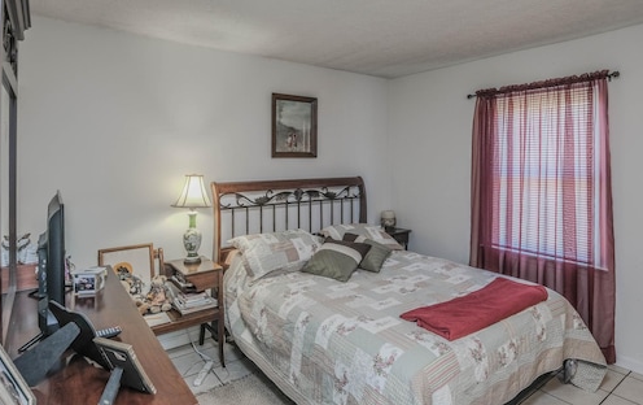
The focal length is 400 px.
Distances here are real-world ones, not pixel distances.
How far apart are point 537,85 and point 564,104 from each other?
279mm

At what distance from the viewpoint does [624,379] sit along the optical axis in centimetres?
278

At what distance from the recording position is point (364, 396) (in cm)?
186

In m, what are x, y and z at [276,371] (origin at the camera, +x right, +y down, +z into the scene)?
(-0.28, 1.07, 2.53)

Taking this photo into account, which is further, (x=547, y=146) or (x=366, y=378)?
(x=547, y=146)

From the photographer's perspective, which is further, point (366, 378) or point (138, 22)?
point (138, 22)

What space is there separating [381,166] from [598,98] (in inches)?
88.7

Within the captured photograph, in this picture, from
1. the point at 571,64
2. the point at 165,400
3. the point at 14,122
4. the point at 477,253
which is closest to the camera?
the point at 165,400

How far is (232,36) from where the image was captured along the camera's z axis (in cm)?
317

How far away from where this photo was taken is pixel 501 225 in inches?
141

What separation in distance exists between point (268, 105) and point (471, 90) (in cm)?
194

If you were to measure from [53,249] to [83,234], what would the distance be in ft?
5.18

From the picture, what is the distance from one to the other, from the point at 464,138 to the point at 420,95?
758 mm

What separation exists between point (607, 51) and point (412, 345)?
267cm

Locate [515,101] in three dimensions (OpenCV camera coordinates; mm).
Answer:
(1683, -868, 3445)

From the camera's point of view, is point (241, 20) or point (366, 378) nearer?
point (366, 378)

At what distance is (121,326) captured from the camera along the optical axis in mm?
1657

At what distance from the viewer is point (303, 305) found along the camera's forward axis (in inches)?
98.8

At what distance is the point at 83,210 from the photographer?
2973 mm

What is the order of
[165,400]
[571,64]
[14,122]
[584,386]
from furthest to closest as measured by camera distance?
[571,64]
[584,386]
[14,122]
[165,400]

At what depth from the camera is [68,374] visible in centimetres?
128

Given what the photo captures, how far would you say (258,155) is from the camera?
12.5ft

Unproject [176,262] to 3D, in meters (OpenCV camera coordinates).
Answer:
(-1.15, 0.48, 3.23)
